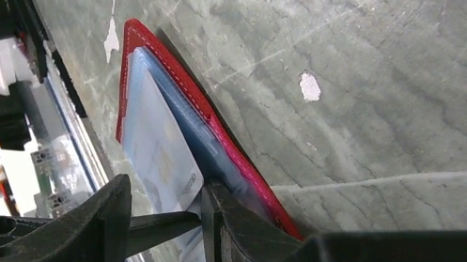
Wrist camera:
From the wrist camera, does the dark red card holder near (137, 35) show up left or right of the gripper?
left
Quick check: fingertips to the white VIP credit card, along the approach axis, how far? I need it in millimetres.
27
How far from the camera would you say the dark red card holder is? I need it in millimetres.
156
